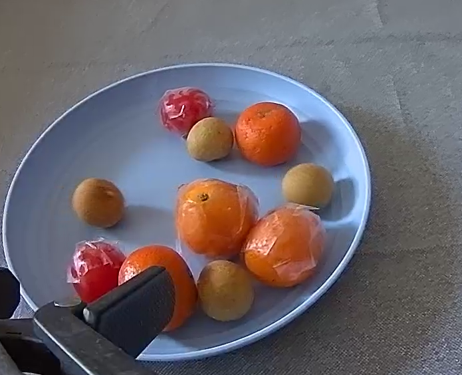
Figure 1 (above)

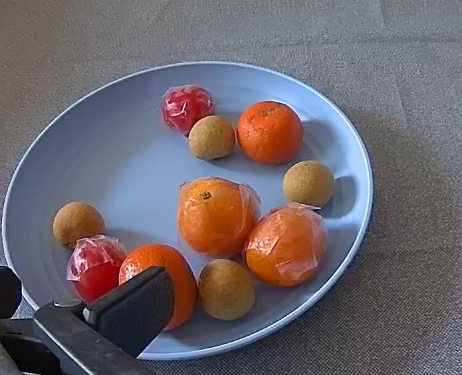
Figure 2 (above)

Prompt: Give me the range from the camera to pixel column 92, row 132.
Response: The depth is 30.6 cm.

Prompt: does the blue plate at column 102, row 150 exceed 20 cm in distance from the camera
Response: yes

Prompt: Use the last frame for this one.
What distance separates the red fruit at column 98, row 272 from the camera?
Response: Estimated at 22.0 cm.

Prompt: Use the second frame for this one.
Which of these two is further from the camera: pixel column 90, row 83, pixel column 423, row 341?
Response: Pixel column 90, row 83 is farther.

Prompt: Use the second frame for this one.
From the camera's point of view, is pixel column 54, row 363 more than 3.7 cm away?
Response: yes

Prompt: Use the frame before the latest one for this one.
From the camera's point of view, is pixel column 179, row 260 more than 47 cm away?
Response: no

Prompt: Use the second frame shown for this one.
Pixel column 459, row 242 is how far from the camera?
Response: I'd say 23.4 cm.

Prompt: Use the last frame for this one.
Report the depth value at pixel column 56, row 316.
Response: Its depth is about 9.1 cm.

